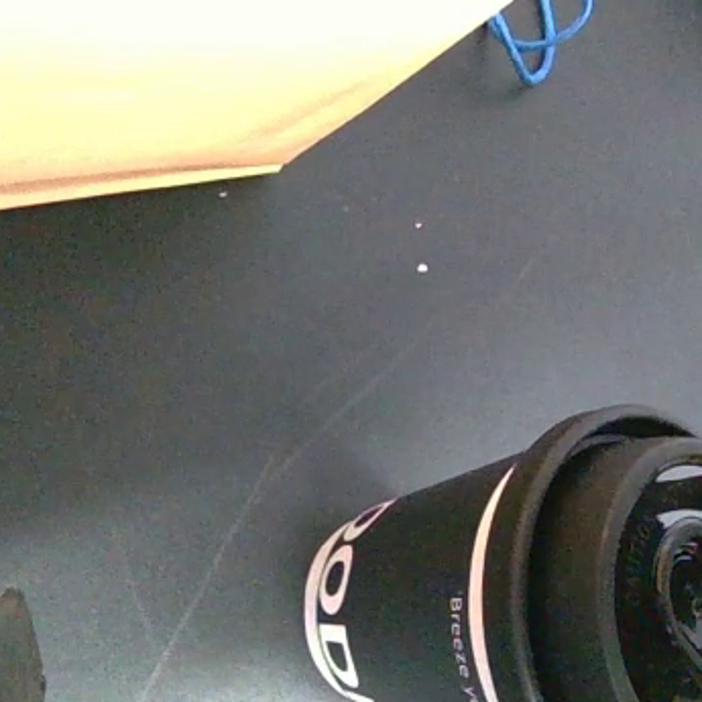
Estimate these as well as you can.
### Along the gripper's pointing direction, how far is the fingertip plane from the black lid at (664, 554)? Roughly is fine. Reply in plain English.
The black lid at (664, 554) lies ahead of the gripper tips, along the gripper axis, by 5 centimeters.

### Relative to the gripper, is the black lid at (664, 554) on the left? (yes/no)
no

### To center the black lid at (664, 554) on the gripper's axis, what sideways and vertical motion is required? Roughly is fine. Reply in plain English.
In the gripper's frame, pointing the fingers straight at the black lid at (664, 554) calls for a shift of 5 centimeters to the right and 3 centimeters down.

